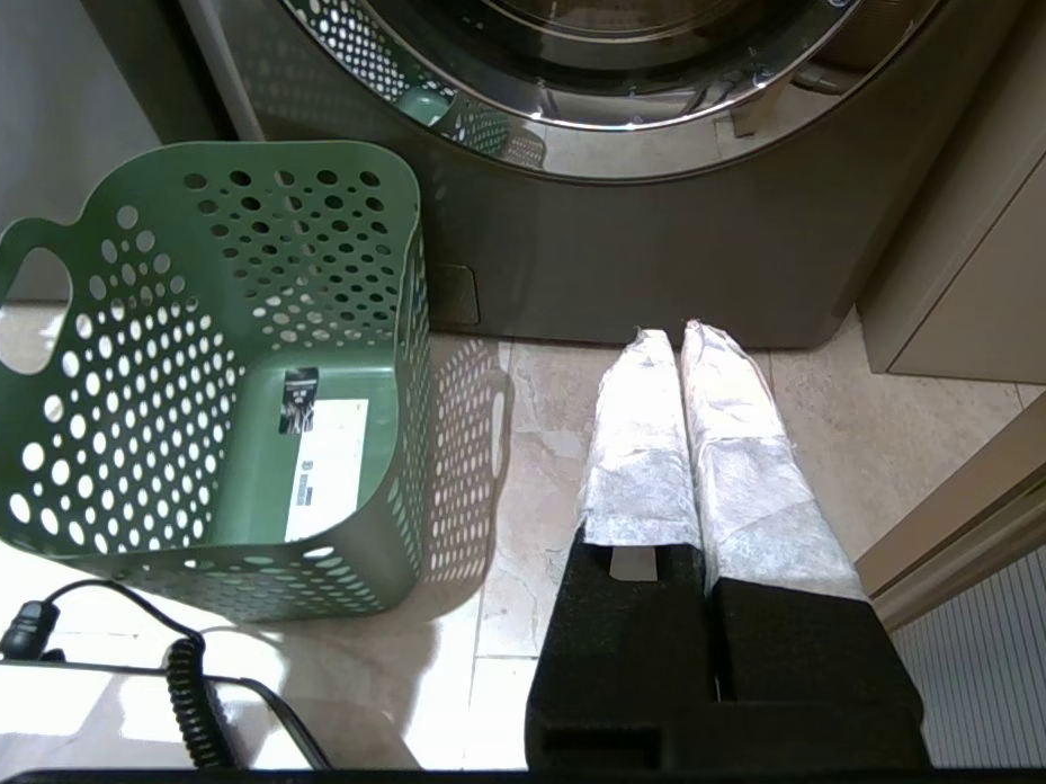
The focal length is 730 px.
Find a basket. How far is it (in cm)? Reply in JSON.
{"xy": [206, 455], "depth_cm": 75.1}
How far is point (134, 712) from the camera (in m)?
0.650
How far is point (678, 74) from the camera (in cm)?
60.5
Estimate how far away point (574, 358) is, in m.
0.923
